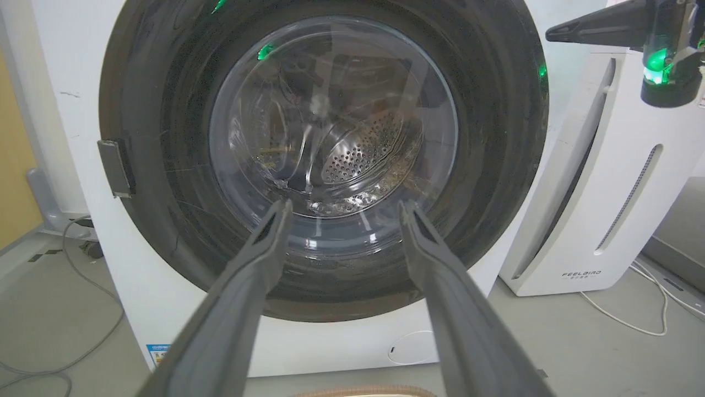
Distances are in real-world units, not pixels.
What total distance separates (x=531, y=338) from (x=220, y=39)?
2.945 feet

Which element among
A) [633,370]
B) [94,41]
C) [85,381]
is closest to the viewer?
[94,41]

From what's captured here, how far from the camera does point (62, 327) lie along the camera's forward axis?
0.57 meters

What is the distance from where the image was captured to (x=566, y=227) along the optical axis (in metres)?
0.65

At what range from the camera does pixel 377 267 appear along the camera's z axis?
391mm

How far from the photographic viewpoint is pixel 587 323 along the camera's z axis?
2.362 feet

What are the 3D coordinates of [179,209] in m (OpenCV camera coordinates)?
(-0.196, 0.021, 0.312)

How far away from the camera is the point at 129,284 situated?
37.2 cm

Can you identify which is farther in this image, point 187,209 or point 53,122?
point 53,122

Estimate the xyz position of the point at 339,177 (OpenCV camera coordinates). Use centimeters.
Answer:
(-1.4, -1.9, 39.4)

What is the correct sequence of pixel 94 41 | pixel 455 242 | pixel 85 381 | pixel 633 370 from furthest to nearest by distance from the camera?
pixel 633 370 > pixel 85 381 > pixel 455 242 > pixel 94 41

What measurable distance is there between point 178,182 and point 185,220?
0.153ft

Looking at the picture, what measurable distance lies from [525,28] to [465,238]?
0.831 ft

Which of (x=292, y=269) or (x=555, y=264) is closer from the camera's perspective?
(x=292, y=269)

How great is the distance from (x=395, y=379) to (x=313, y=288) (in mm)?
335

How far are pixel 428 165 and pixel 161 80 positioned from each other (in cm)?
32.9

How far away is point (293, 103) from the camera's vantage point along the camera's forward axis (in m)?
0.33

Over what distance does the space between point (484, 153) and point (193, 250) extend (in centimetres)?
38.2

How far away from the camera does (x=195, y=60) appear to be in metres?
0.26

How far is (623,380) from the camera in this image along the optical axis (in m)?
0.57

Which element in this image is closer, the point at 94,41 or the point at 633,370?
the point at 94,41

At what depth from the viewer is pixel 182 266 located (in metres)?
0.33

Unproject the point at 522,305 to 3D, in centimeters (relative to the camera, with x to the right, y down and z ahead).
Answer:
(51.3, 33.6, 77.0)
